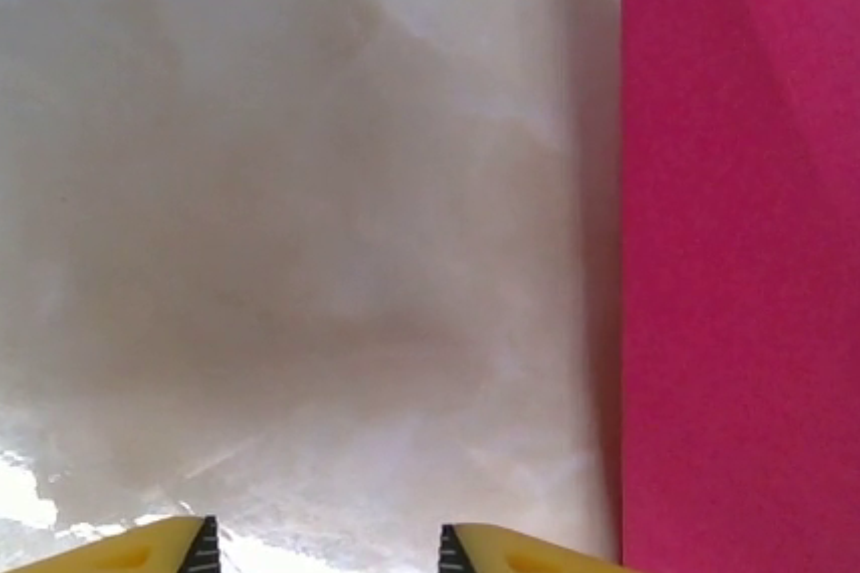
Q: What left-right and up-down translation of the end effector aligns it with the pink paper at (804, 77), leaving depth alone? Give it in centimetres. Reply in plain English.
A: Adjust 6.8 cm to the right and 4.7 cm up.
Q: How far ahead, along the approach direction, is the pink paper at (804, 77) from the gripper fingers? Give it in centimetres. Reply in plain English.
A: About 4.5 cm, forward only.
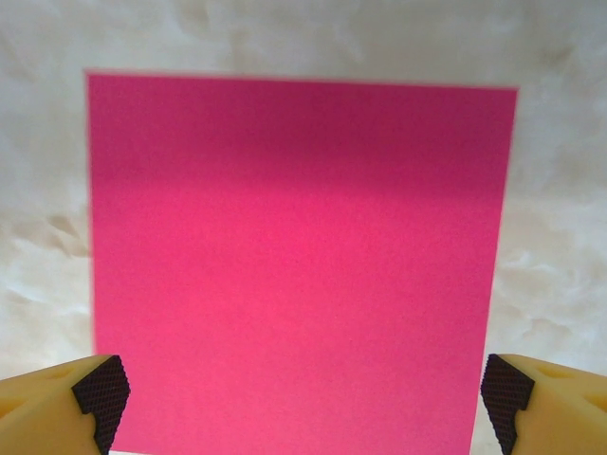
Q: How far ahead, along the approach direction, is the paper at (296, 232) from the gripper fingers? Give it in centimetres. Reply in plain English.
A: About 8.6 cm, forward only.
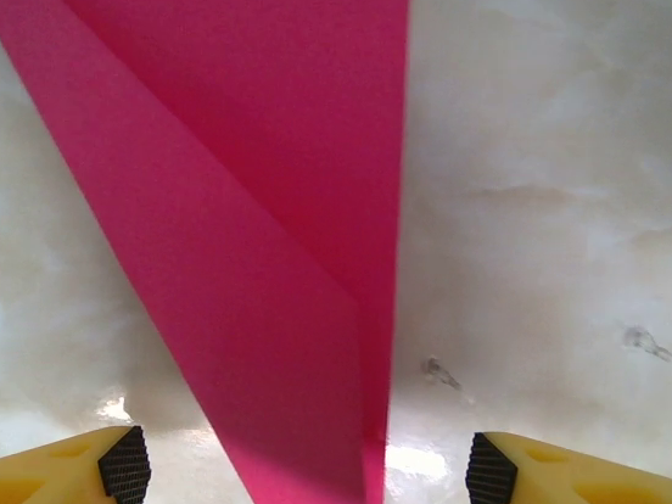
Q: How far ahead, along the approach direction, is the paper at (222, 116) from the gripper fingers? Give it in centimetres. Reply in plain English.
A: About 4.2 cm, forward only.
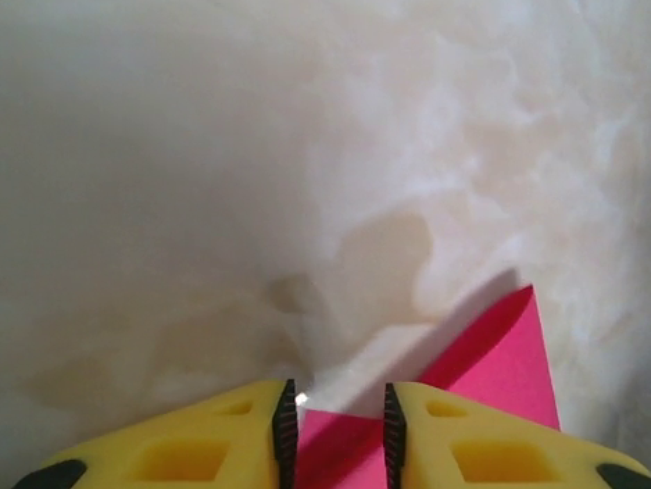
Q: How far ahead, along the approach direction, is the pink paper at (493, 366) from the gripper fingers? Give it in centimetres. Reply in plain English.
A: About 2.5 cm, forward only.
